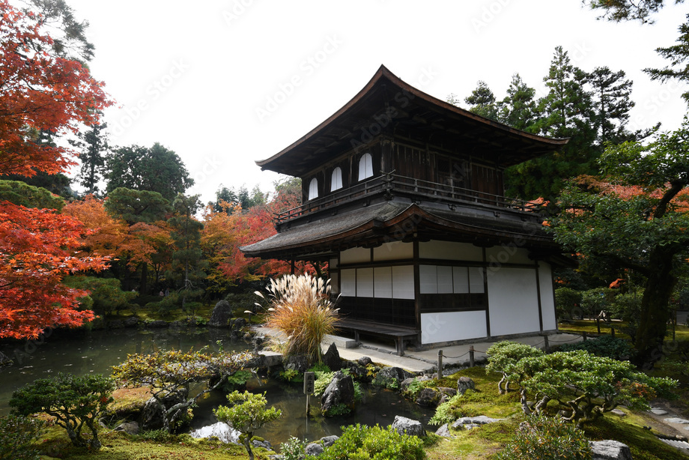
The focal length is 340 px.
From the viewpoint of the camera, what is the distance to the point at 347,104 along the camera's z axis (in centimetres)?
958

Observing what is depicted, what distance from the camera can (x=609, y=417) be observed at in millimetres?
4004

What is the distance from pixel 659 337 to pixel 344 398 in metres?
6.24

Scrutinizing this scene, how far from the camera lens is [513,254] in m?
10.4

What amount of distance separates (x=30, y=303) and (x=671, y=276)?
1011 cm

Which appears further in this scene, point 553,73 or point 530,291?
point 553,73

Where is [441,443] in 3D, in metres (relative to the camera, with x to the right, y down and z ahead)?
(1.05, 2.32, 3.70)

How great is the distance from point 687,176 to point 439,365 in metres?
5.44

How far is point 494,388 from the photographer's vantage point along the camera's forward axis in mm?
5475

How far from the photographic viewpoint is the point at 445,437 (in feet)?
12.7

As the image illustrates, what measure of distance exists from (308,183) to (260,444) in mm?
11301

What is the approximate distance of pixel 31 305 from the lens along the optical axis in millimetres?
3456

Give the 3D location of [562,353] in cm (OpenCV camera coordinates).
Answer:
(247, 140, 387)

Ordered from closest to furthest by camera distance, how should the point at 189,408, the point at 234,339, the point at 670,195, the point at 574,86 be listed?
the point at 189,408 → the point at 670,195 → the point at 234,339 → the point at 574,86

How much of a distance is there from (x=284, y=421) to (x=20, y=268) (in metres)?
3.96

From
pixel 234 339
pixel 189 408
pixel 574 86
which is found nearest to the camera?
pixel 189 408

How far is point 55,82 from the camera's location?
3.61 m

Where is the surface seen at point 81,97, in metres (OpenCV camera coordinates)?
(-2.95, -1.48, 3.77)

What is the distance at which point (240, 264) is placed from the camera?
1850cm

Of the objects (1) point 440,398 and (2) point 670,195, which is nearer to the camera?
(1) point 440,398

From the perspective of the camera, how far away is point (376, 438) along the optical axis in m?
2.46

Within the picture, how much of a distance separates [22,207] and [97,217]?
14801 millimetres

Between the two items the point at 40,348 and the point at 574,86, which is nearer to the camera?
the point at 40,348
